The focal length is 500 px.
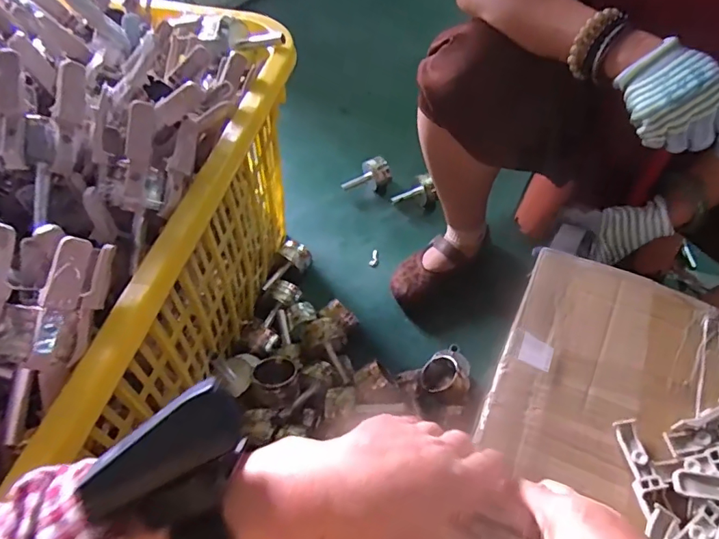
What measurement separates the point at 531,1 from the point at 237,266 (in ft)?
1.650

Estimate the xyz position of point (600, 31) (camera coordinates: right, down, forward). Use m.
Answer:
(0.249, -0.245, 0.493)

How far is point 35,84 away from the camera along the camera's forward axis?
1.821 feet

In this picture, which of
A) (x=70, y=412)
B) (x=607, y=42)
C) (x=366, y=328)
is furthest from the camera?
(x=366, y=328)

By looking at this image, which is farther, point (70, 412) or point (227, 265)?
point (227, 265)

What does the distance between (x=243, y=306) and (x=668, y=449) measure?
62.2cm

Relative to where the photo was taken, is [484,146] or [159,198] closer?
[159,198]

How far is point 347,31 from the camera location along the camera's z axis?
1554mm

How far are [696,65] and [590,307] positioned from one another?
24.6cm

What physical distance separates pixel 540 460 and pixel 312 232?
2.266 feet

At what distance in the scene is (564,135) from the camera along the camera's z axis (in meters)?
0.664

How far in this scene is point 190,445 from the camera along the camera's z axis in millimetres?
231

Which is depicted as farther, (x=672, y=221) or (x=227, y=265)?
(x=227, y=265)

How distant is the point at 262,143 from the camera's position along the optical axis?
0.740m

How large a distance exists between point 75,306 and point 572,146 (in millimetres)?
621

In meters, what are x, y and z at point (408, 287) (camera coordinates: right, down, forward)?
(0.089, 0.032, 0.881)

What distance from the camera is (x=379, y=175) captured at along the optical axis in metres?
1.058

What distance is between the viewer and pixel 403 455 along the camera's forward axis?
28.2 cm

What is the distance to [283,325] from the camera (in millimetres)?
830

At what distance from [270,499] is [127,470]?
65 millimetres

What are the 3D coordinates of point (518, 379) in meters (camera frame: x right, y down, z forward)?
(0.150, 0.103, 0.455)

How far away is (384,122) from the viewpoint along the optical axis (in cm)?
132.4

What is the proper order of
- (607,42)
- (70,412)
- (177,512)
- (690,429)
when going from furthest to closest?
(607,42) → (690,429) → (70,412) → (177,512)
